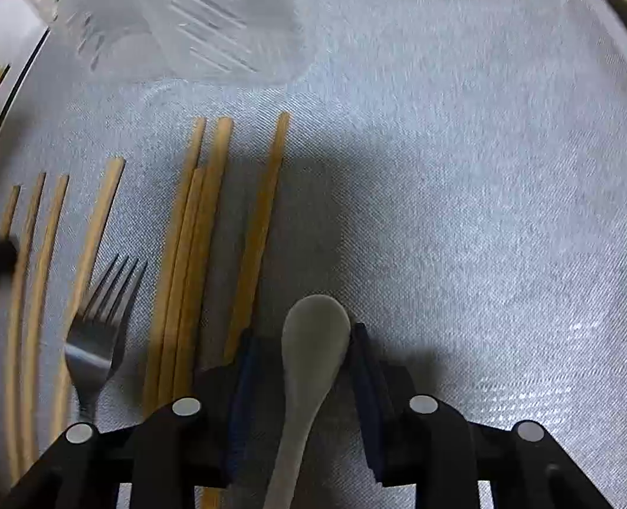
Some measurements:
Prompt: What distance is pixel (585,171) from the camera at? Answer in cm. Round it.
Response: 12 centimeters

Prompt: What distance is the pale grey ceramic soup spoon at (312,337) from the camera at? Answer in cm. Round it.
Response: 11 centimeters

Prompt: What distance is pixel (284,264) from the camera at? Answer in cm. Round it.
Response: 13 centimeters

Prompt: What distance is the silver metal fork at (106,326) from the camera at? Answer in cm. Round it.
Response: 13 centimeters

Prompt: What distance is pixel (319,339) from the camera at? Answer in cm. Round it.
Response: 11 centimeters

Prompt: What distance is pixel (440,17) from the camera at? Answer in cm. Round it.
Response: 15 centimeters

